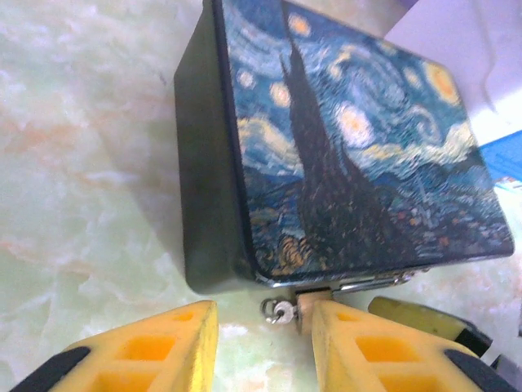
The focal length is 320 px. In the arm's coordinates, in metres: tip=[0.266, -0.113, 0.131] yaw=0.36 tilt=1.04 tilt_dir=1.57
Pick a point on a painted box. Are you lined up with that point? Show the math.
Painted box: at (332, 169)
Going straight down, the gripper lands at: (163, 316)
Gap right in the picture: about 0.060 m
Gap up in the picture: about 0.074 m
Picture right, in the arm's axes = (cos(yaw), sin(yaw)) = (cos(0.36), sin(0.36)) = (0.936, 0.352)
Picture up, in the arm's axes = (-sin(yaw), cos(yaw)) = (-0.352, 0.936)
Move = gap right * picture right + gap up * picture up = 0.060 * (0.936, 0.352) + 0.074 * (-0.352, 0.936) = (0.030, 0.090) m
Goal = tip + move = (0.266, -0.113) + (0.030, 0.090) = (0.296, -0.023) m
Distance to move = sqrt(0.030^2 + 0.090^2) = 0.095 m
Lined up (within 0.02 m)? 0.095 >= 0.02, so no
